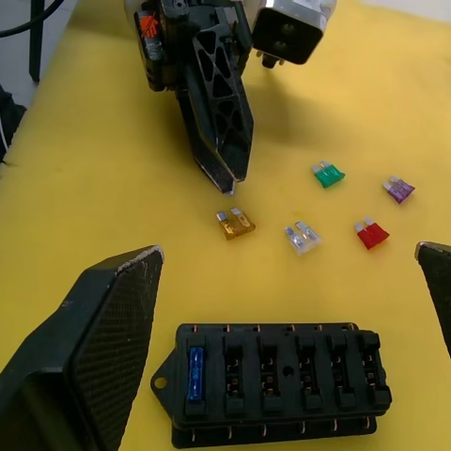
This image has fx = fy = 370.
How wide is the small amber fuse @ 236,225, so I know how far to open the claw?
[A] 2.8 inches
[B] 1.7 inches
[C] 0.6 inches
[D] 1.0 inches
C

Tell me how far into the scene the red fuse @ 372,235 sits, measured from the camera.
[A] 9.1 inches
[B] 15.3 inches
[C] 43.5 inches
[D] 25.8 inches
A

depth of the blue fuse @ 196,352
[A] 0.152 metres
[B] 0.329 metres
A

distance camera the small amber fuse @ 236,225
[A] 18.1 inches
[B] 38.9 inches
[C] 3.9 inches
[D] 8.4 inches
D

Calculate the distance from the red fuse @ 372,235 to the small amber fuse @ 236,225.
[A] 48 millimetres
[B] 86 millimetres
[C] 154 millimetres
B

